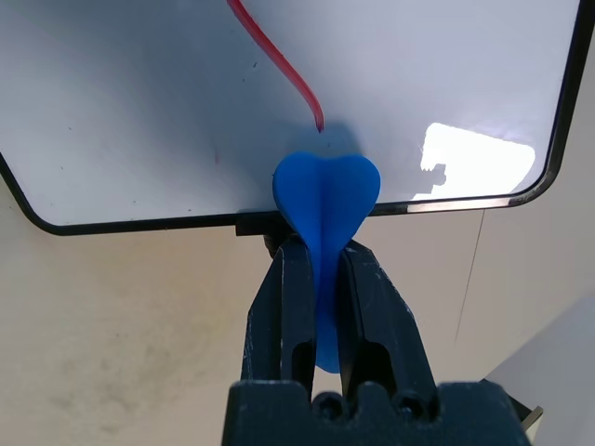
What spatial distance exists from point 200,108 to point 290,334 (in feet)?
0.293

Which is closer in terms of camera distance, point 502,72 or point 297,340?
point 297,340

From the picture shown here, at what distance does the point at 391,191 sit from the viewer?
0.144 meters

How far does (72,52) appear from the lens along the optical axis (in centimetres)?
12.2

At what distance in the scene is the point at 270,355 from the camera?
0.253 ft

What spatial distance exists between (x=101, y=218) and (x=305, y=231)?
0.307 ft

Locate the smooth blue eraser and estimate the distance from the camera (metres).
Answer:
[325,199], 0.113 metres

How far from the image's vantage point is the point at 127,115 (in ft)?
0.435

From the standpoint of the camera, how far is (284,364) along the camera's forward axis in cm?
7.4

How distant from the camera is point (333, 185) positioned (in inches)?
4.43

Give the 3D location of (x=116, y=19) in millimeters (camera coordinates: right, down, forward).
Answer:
(-57, -66, 118)

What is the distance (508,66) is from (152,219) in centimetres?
14.4

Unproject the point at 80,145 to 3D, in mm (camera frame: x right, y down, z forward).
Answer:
(-80, -29, 137)

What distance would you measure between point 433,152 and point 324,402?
0.337 ft

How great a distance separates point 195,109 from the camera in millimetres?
131

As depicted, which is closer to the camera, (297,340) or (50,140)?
(297,340)

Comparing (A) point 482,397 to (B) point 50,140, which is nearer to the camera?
(A) point 482,397

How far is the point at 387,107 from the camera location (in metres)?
0.127
